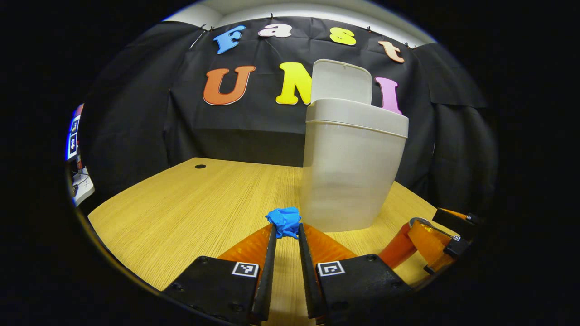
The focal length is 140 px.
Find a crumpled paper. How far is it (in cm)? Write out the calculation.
Position in the image: (284, 221)
Opposite edges: (270, 222), (300, 222)
Span in pixels = 300 - 270 = 30 px
True span ≈ 3.0 cm
Depth = focal length × true span / span in pixels = 140 × 3.0 / 30 = 14.0 cm
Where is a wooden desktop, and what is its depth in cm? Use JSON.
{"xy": [190, 213], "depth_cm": 25.9}
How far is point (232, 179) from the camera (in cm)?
45.9
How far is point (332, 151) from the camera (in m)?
0.204
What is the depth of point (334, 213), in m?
0.249
